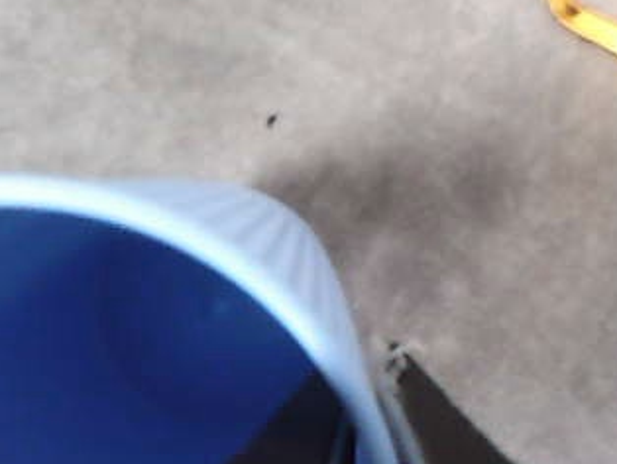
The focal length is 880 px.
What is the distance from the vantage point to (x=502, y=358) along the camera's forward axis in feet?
0.627

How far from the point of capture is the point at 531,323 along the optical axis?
7.47 inches

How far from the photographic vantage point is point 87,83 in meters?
0.238

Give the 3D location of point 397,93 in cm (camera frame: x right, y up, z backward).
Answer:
(2.1, 3.3, -20.7)

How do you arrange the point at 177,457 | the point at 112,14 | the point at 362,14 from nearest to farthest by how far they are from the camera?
1. the point at 177,457
2. the point at 362,14
3. the point at 112,14

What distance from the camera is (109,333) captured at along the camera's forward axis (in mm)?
201

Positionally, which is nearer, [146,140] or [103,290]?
[103,290]

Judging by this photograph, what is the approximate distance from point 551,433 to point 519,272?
0.114 ft

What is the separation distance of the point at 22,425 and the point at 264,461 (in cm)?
8.6

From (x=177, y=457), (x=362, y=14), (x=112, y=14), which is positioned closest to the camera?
(x=177, y=457)

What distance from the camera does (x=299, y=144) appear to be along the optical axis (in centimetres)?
21.5

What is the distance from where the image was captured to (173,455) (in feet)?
0.630

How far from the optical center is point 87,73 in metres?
0.239

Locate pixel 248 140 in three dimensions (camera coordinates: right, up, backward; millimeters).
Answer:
(-15, 23, -220)

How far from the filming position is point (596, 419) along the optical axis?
183mm

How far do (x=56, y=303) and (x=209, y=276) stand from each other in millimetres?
37

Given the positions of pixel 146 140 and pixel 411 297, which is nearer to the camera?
pixel 411 297

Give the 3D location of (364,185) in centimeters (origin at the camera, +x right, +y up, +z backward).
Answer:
(1.3, 1.1, -20.7)

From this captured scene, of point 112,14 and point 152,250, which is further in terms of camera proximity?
point 112,14

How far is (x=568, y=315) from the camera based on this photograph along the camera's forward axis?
18.7cm

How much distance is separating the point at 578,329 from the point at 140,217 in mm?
115

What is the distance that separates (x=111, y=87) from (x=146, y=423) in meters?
0.090

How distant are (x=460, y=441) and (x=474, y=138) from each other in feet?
0.364
